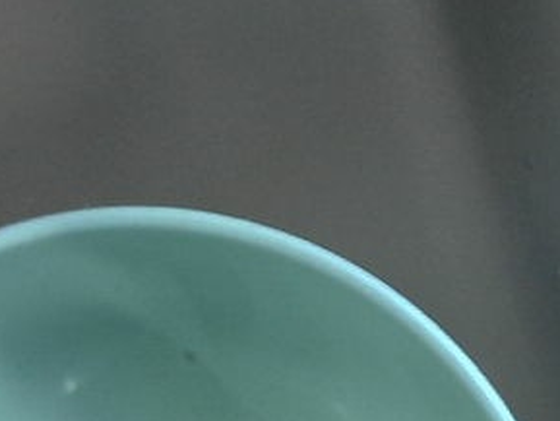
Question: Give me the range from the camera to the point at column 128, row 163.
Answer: about 20.0 centimeters

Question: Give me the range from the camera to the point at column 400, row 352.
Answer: about 14.9 centimeters

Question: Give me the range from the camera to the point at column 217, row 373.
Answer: about 19.2 centimeters

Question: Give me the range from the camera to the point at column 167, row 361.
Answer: about 19.3 centimeters

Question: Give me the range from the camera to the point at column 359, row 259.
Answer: about 19.1 centimeters

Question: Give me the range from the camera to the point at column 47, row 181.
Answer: about 20.3 centimeters

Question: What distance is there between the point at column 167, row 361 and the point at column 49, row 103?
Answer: about 6.2 centimeters

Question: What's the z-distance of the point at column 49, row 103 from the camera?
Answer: about 20.4 centimeters

